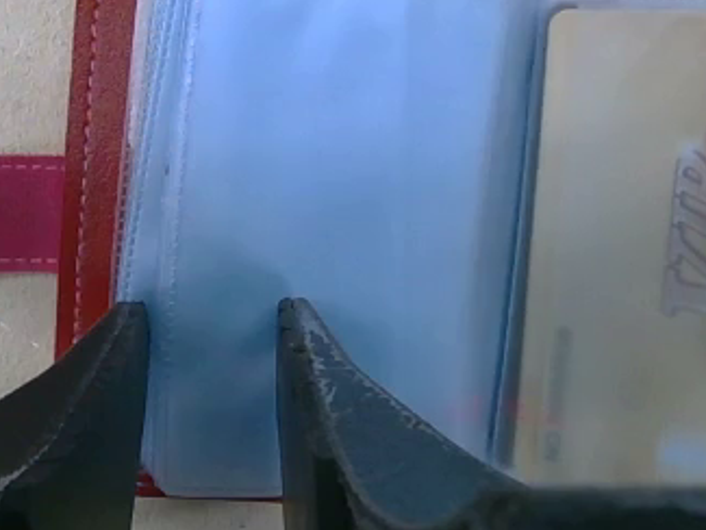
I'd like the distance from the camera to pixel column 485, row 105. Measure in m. 0.150 m, roughly.
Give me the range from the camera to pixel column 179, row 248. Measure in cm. Pixel column 179, row 248 sits about 14.5 cm away.
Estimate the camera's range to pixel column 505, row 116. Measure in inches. Around 5.9 in.
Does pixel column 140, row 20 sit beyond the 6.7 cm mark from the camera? Yes.
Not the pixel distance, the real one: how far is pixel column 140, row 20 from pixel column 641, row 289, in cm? The distance is about 9.8 cm.
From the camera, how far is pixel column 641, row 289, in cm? 15.3 cm or so.
